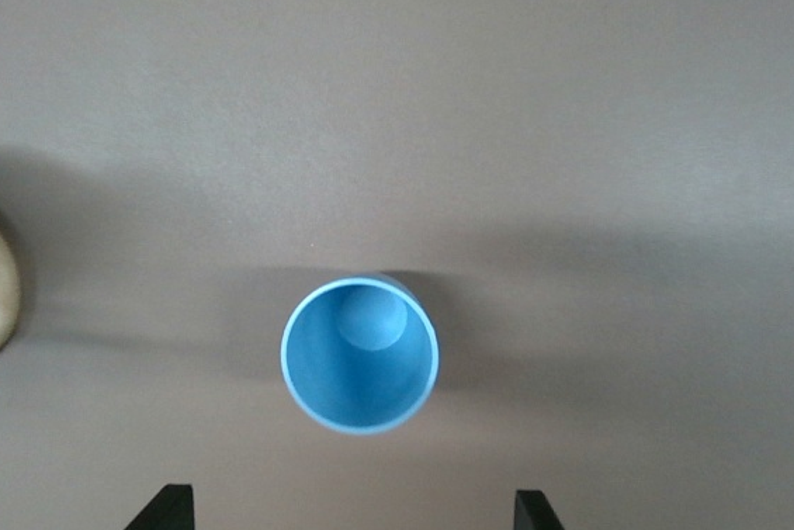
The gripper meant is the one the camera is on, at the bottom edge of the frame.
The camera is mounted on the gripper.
distance, fingertips to the blue cup at (x=359, y=339) (cm):
21.2
